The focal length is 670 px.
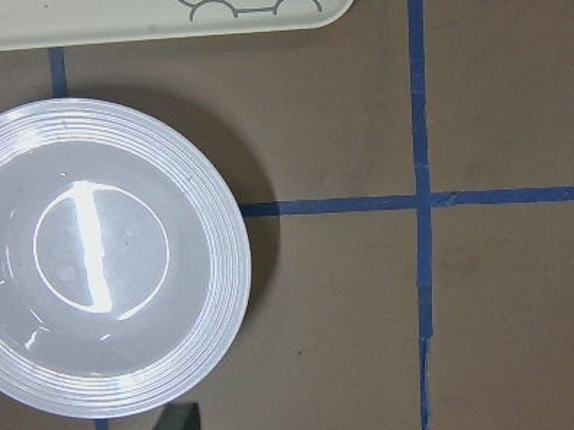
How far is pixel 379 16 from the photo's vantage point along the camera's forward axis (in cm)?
43.5

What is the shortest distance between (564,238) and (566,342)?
8.0cm

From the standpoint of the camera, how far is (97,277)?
49.9cm

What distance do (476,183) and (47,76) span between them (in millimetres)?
303

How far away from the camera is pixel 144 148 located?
0.446 m

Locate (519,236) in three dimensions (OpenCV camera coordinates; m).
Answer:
(0.165, 0.016, 0.464)

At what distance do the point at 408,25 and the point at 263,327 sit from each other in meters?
0.240

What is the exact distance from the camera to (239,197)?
1.564 feet

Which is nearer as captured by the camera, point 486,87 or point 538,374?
point 486,87

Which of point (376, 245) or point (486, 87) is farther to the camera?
point (376, 245)

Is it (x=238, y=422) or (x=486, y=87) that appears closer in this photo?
(x=486, y=87)

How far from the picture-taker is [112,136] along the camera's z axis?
44.8 centimetres

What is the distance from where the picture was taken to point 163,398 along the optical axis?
49.8 cm

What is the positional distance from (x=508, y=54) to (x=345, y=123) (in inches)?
4.70

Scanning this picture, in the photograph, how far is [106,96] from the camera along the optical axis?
467 millimetres

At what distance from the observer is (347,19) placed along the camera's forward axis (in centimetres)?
43.7

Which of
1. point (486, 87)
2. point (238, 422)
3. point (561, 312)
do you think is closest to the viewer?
point (486, 87)

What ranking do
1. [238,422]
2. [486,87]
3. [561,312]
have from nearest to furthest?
[486,87] < [561,312] < [238,422]

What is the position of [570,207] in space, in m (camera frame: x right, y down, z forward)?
(0.199, -0.004, 0.454)

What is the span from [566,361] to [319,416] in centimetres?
18.7

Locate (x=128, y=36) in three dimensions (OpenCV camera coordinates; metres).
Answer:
(-0.106, -0.119, 0.453)

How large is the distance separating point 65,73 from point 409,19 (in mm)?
235

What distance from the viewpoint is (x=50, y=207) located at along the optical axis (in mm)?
487
